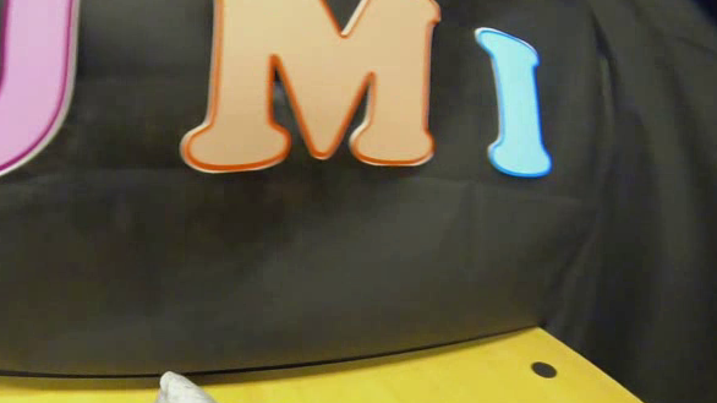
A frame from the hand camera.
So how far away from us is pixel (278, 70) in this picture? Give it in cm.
Pixel (278, 70) sits about 37.0 cm away.
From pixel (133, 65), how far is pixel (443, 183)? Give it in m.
0.381 m or so.
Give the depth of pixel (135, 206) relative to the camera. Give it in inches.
It's about 13.2 in away.
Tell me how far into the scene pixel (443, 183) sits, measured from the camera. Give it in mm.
Looks like 501 mm.
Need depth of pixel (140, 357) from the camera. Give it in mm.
383 mm, roughly.
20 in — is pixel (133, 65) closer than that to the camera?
yep
